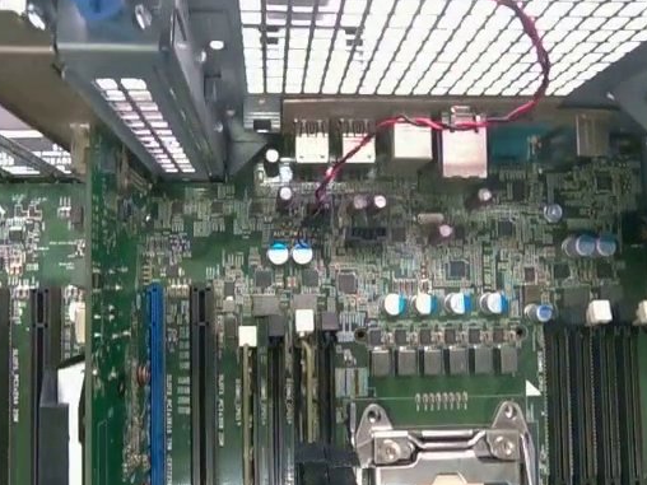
1. Is pixel [23, 64] or is pixel [271, 388] the farther one from the camera?
pixel [271, 388]
2. Hey, which is nearer the camera, pixel [142, 29] or pixel [484, 246]?
pixel [142, 29]
3. How far away does pixel [157, 447] sit from the point where this was shot (centimetres)? Number only.
18.6
4. Could you estimate how far pixel [61, 346] is from the camera (centimetres)? Number only.
19.1
5. Calculate the distance from pixel [157, 447] to pixel [271, 388]. Give it in centimetres. Number only.
4.9
6. How far does pixel [423, 325] lie from the point of view of this shot (centimetres)? Number only.
20.7
7. Roughly how far is pixel [484, 246] from pixel [61, 346] in the actual scene (centimetres)? Number only.
17.6
